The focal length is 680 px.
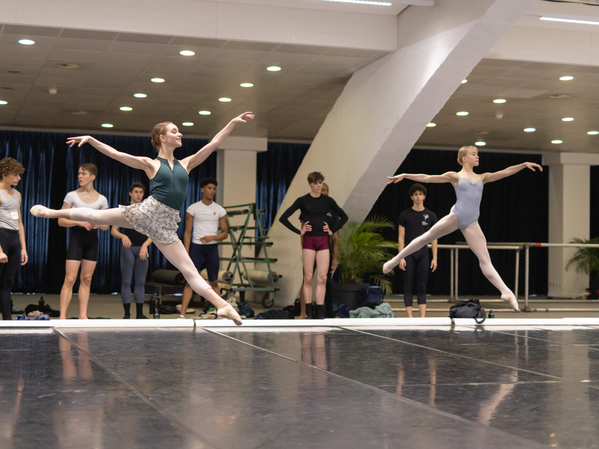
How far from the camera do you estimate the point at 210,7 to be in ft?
23.2

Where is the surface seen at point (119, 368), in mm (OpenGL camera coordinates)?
(-899, -718, -3394)

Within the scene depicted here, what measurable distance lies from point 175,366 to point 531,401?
1721 mm

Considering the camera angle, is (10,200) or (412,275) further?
(412,275)

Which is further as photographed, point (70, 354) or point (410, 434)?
point (70, 354)

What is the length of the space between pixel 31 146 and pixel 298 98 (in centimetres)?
591

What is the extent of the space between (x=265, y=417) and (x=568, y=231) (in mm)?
13532

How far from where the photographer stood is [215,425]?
240 centimetres

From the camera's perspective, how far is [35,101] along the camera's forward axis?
33.3 feet

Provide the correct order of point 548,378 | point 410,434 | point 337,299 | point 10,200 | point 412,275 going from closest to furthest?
point 410,434
point 548,378
point 10,200
point 412,275
point 337,299

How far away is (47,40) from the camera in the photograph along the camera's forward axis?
278 inches

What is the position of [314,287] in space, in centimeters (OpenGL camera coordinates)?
(21, -85, -930)

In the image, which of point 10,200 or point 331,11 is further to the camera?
point 331,11

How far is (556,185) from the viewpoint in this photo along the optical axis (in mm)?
14886

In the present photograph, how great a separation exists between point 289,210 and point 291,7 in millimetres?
2148

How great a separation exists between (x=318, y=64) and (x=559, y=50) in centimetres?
271

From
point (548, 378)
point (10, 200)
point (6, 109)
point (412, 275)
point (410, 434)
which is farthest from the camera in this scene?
point (6, 109)

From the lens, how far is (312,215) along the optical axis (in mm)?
7235

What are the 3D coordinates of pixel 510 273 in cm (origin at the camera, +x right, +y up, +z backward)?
(473, -109, -1546)

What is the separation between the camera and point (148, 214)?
4091mm

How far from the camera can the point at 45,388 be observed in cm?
290

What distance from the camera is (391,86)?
25.0ft

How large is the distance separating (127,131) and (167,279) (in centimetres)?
355
